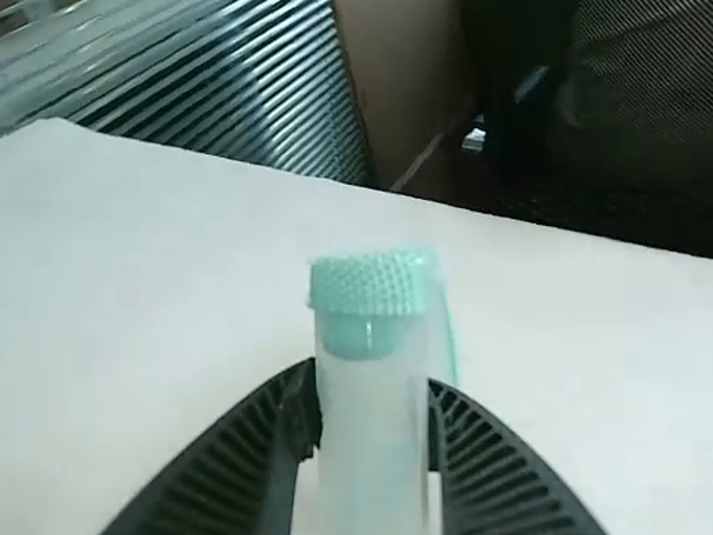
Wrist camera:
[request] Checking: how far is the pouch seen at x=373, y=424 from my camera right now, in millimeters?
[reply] About 131 mm.
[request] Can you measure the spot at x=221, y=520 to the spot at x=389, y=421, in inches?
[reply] About 2.0 in.
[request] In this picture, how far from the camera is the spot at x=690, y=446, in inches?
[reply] Looks like 12.6 in.
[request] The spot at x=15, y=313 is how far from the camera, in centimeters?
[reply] 46.8 cm, roughly.
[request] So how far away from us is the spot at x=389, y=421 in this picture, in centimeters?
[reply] The depth is 13.0 cm.
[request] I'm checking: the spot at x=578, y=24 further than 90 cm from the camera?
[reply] No.
